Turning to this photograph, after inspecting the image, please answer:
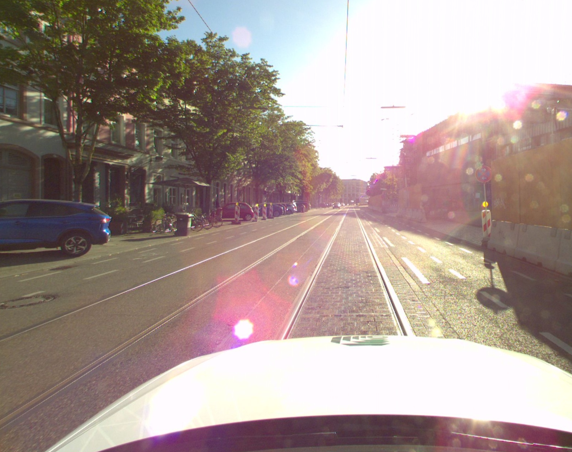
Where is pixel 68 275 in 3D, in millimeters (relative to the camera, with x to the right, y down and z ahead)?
(-4637, 1040, 8922)

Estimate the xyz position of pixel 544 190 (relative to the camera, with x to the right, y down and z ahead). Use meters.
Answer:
(6.51, -0.87, 7.66)

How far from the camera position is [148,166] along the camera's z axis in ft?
87.9

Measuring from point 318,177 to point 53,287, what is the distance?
6019 cm

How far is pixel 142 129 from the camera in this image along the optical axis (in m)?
26.1

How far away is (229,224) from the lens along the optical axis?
25.3 metres

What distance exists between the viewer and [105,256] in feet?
40.2

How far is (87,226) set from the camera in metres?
11.8

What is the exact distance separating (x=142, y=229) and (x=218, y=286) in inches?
527

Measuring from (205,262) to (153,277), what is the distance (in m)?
1.75

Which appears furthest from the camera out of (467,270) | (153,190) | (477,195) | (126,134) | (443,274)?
(477,195)

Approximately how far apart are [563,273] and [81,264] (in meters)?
12.0

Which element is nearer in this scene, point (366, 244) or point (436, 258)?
point (436, 258)

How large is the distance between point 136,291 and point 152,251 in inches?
251

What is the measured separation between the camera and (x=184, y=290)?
650 cm

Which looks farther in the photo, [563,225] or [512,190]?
[512,190]

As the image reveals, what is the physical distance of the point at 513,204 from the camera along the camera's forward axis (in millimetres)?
9345

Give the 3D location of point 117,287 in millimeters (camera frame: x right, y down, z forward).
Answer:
(-2859, 1046, 7006)

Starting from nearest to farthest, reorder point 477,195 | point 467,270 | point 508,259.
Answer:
point 467,270 < point 508,259 < point 477,195

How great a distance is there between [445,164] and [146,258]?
70263mm

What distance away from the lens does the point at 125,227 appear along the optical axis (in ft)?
59.4

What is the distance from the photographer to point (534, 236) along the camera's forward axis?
815cm
